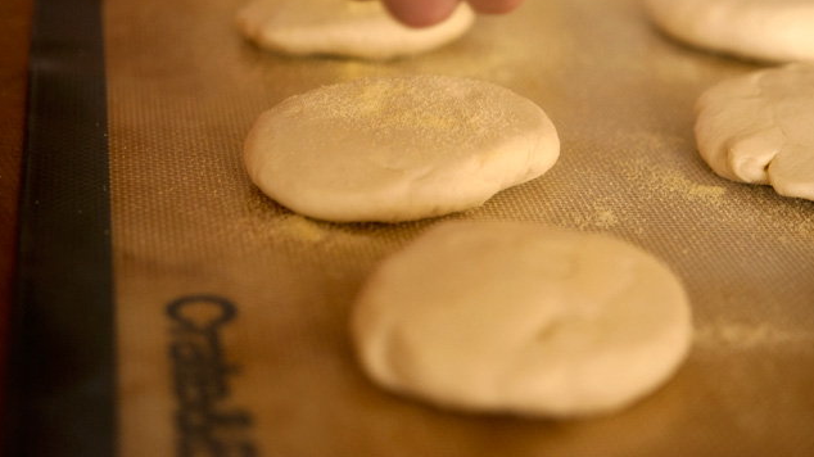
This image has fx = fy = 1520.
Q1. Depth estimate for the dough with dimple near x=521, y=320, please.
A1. The depth is 38.4 cm.

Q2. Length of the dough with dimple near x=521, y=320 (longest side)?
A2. It comes to about 8.6 cm.

